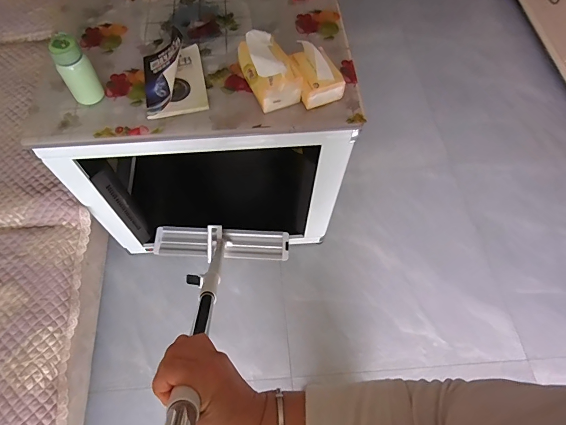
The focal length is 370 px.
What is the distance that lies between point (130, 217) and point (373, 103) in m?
1.216

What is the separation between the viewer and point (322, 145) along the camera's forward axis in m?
0.910

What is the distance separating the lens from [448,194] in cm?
163.4

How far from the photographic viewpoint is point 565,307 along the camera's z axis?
1.419 m

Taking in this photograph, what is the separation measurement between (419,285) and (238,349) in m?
0.713

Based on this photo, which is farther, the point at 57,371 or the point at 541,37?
the point at 541,37

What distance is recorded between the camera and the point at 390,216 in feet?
5.020

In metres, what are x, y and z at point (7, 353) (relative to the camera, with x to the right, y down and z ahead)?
(-0.665, 0.342, 0.844)

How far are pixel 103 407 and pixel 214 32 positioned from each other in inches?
47.35

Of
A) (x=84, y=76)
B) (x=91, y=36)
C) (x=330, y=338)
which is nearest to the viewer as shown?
(x=84, y=76)

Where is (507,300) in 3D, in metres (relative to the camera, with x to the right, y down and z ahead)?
(0.832, 0.328, 1.431)

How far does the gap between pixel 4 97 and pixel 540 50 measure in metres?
2.467

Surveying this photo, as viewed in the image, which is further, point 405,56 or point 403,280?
point 405,56

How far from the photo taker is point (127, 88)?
2.933 feet

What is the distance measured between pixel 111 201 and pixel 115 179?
0.228 ft

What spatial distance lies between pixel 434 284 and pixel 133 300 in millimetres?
1136

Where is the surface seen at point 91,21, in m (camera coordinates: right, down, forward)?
(-0.556, -0.552, 1.028)

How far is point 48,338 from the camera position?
0.867 meters

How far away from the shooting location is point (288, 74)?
816 millimetres

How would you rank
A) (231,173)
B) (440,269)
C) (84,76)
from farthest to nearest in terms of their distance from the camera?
(231,173) → (440,269) → (84,76)

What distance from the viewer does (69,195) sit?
41.08 inches

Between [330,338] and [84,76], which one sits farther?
[330,338]

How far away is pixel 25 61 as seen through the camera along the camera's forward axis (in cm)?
132.7
